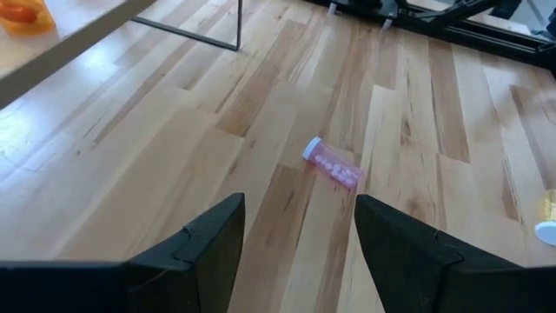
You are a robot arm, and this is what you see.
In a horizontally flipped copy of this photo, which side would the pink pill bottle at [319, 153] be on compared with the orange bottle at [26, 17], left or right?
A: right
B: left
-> B
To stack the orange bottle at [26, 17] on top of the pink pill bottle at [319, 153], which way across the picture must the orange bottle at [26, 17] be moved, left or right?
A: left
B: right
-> B
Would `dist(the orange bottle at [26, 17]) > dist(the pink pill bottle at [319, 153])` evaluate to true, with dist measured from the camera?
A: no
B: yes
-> A
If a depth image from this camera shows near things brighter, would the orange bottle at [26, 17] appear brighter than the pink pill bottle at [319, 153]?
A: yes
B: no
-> A
